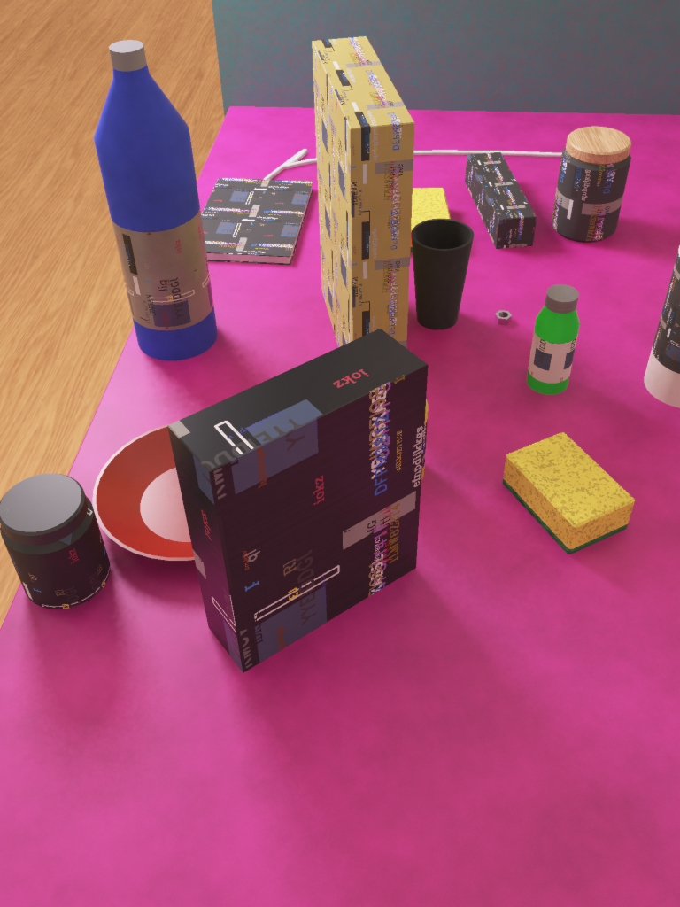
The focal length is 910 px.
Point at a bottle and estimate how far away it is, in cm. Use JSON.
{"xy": [554, 341], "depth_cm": 87.3}
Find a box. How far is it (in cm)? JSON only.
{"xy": [362, 189], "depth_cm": 76.1}
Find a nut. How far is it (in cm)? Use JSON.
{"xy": [503, 317], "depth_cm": 100.2}
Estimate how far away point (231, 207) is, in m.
1.186
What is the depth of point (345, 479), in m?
0.627
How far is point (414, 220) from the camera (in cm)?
111.5
